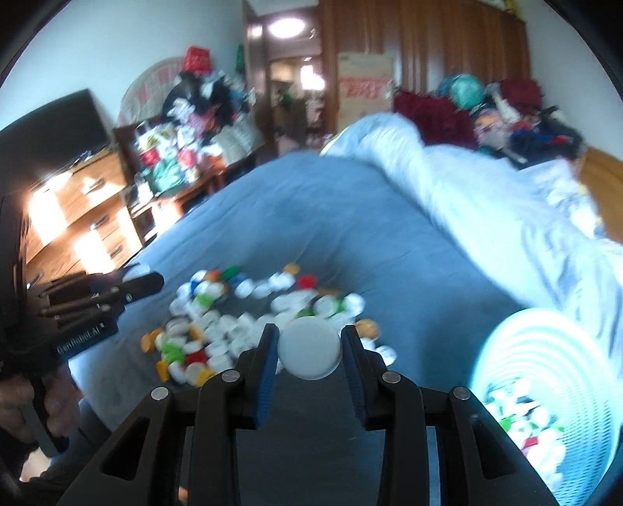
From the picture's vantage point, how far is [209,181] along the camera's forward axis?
4.593ft

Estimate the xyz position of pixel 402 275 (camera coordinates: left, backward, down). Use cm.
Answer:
(-20.0, -47.1, 1.2)

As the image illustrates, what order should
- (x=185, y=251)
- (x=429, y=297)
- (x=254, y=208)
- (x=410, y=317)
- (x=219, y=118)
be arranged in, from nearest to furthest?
(x=410, y=317)
(x=429, y=297)
(x=185, y=251)
(x=254, y=208)
(x=219, y=118)

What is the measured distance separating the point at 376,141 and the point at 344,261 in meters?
0.722

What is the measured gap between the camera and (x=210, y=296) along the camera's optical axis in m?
0.386

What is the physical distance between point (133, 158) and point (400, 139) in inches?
59.20

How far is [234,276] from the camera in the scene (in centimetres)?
44.5

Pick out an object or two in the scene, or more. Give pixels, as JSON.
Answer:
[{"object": "basket", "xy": [545, 350]}]

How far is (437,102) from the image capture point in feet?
3.894

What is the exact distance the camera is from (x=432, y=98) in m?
1.234

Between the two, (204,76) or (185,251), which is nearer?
(185,251)

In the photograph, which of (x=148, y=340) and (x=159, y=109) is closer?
(x=148, y=340)

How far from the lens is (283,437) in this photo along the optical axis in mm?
232

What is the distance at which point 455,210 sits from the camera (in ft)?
1.847

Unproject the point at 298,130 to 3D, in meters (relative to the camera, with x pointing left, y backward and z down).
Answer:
(0.132, -3.553, -2.344)

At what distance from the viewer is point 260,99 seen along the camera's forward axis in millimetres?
1903

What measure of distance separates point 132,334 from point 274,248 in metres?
0.358

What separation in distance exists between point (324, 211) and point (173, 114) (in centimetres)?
143.5
